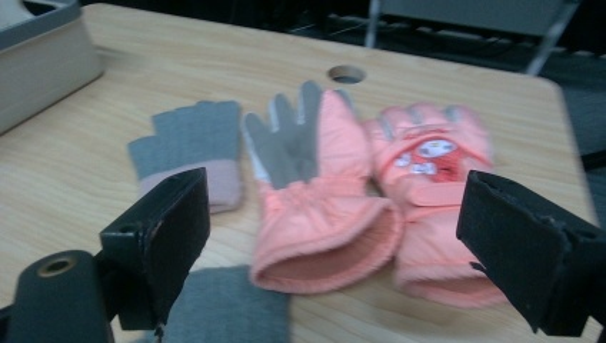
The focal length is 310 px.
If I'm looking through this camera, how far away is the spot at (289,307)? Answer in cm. 20 cm
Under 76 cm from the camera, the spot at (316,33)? No
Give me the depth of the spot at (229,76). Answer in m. 0.41 m
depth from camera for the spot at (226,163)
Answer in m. 0.27 m
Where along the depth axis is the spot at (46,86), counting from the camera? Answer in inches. 14 in
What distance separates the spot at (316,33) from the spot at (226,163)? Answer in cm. 181 cm
